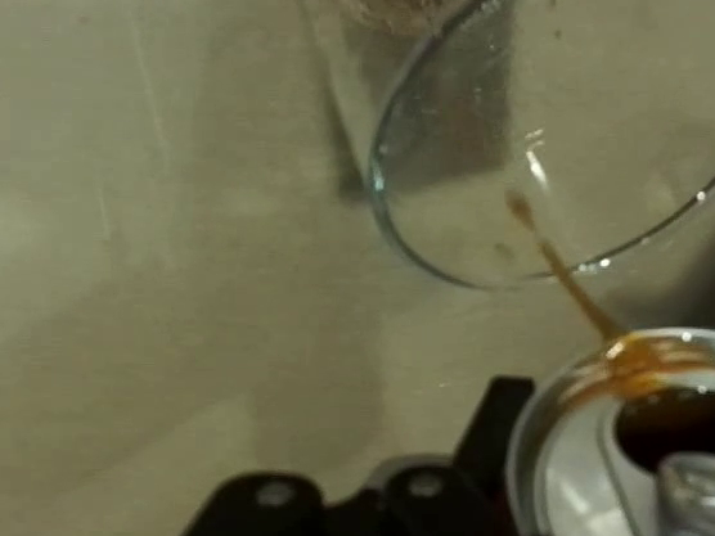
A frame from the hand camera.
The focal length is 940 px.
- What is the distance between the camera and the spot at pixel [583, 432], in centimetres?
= 14.9
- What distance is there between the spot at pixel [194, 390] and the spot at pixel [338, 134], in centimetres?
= 15.3
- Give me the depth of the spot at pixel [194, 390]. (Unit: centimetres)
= 44.0
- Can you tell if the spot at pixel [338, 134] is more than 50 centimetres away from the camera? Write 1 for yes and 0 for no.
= 0
